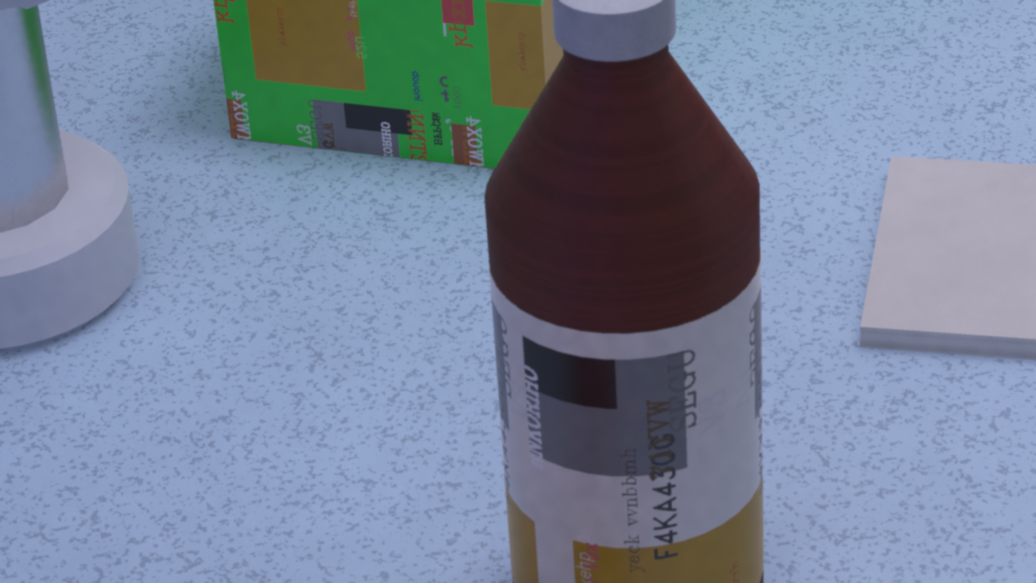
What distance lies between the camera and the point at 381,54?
0.996 metres

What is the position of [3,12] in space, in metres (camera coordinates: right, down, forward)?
(-0.157, -0.085, 0.893)

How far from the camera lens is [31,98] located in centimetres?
91.5

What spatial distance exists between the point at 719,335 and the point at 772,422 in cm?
15.4

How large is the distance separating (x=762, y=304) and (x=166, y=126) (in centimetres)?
24.1

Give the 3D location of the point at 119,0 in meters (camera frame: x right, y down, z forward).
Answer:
(-0.153, -0.112, 1.125)

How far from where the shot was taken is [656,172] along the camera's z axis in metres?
0.712

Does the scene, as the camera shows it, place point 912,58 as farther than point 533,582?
Yes

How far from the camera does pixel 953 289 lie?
3.025 feet

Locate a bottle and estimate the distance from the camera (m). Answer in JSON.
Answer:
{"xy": [627, 317], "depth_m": 0.721}

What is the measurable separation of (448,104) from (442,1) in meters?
0.040

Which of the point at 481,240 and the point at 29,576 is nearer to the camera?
the point at 29,576

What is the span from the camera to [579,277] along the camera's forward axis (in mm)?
717

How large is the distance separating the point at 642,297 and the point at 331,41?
309 millimetres

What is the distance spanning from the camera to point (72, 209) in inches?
36.97

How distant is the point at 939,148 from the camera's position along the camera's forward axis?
1006 millimetres

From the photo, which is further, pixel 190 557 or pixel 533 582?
pixel 190 557

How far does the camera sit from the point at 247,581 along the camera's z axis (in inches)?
32.92
